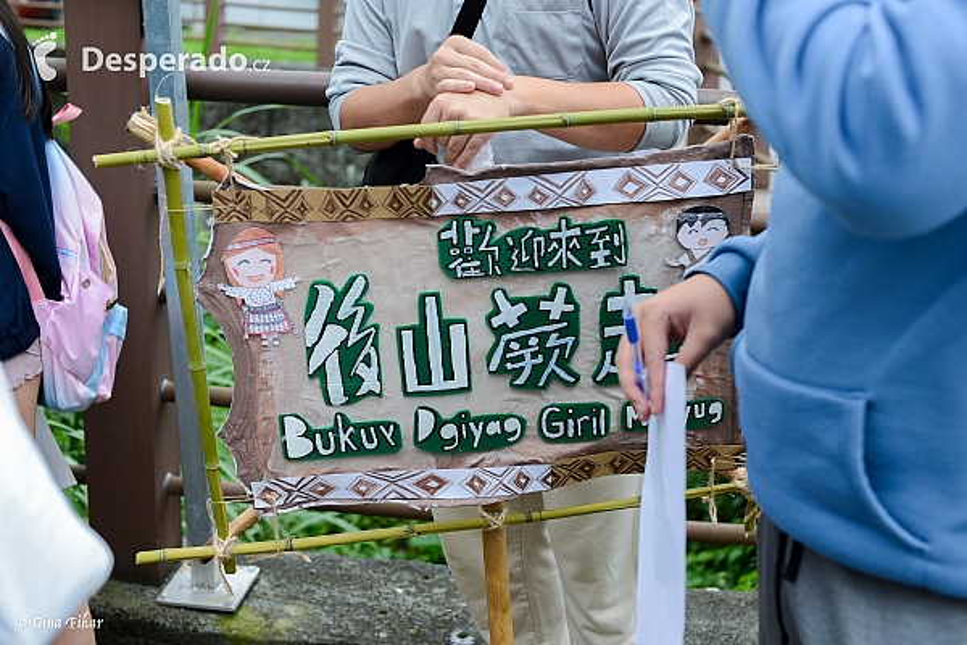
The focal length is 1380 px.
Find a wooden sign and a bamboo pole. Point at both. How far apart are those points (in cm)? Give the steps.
Wooden sign: pixel (460, 326), depth ≈ 196.0 cm
Bamboo pole: pixel (432, 129), depth ≈ 186.4 cm
Offset in the image plane ≈ 26.8 cm
Depth offset = 196.0 − 186.4 = 9.6 cm
Straight-line distance = √(offset in the image plane² + depth offset²) = √(26.8² + 9.6²) = 28.5 cm
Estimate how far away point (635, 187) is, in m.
1.943
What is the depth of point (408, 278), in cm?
195.5
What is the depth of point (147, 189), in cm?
262.2
